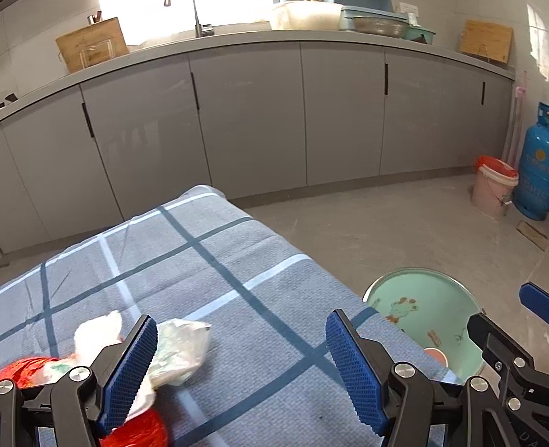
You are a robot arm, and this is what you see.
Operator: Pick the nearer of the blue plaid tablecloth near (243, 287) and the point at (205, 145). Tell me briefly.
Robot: The blue plaid tablecloth near (243, 287) is nearer.
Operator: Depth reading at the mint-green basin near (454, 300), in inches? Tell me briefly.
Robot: The depth is 15.8 in.
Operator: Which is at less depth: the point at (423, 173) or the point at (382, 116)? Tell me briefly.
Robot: The point at (382, 116) is closest.
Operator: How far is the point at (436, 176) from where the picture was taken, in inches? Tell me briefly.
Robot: 59.5 in.
